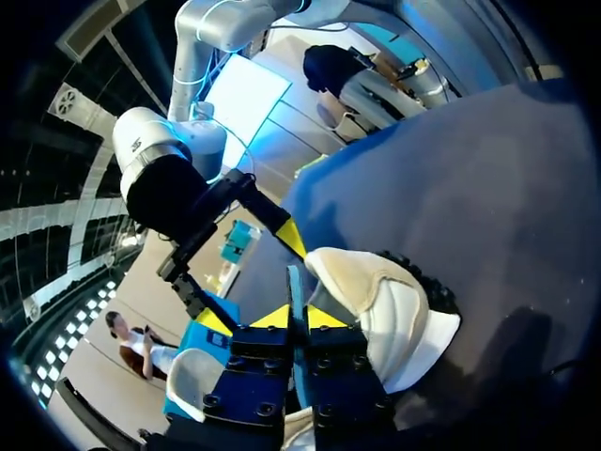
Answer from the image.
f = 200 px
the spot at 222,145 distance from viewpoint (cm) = 30.5
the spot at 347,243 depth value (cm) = 31.0
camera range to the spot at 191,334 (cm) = 35.7
